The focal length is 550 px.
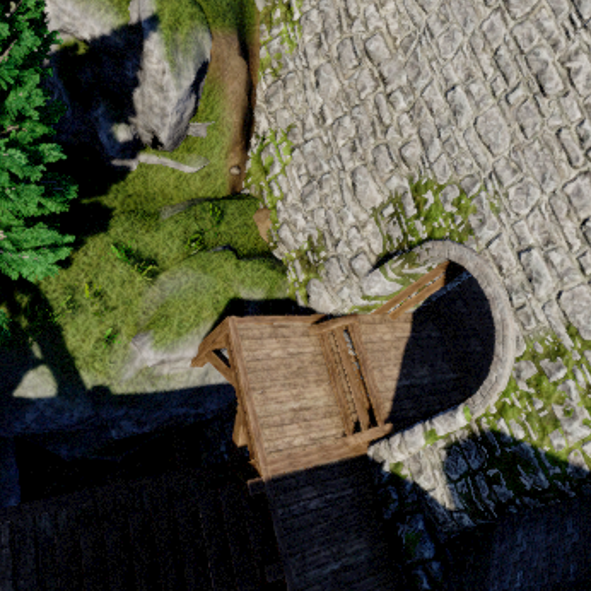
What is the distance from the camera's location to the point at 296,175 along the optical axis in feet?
42.6

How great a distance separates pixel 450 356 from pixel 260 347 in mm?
4998

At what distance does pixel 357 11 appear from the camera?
37.6ft

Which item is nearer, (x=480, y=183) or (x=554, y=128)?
(x=554, y=128)

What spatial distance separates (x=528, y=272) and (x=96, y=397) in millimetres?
9093

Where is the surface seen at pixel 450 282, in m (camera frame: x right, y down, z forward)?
(3.57, -0.30, 12.06)

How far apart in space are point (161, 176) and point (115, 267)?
2.51m

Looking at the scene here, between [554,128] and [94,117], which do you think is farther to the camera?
[94,117]

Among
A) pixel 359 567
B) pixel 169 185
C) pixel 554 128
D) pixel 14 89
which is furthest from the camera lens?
pixel 169 185

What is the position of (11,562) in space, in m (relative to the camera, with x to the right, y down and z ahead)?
(-4.49, 4.30, 9.62)

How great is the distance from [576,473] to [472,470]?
1.99 m

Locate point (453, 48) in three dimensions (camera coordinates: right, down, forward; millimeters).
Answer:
(3000, -4636, 9815)

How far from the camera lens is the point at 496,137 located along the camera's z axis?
29.6 feet

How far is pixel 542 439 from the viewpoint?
8.32 meters

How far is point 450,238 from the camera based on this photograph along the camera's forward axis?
32.5 ft

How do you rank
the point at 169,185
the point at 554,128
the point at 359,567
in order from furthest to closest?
the point at 169,185
the point at 359,567
the point at 554,128

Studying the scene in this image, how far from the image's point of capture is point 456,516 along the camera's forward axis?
390 inches

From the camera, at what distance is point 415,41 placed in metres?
10.6

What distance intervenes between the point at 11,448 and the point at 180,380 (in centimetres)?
364

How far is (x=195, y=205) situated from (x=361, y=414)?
6119mm

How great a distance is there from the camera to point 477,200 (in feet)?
30.7

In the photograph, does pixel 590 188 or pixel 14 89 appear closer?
pixel 14 89

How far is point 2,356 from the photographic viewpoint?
36.9 ft
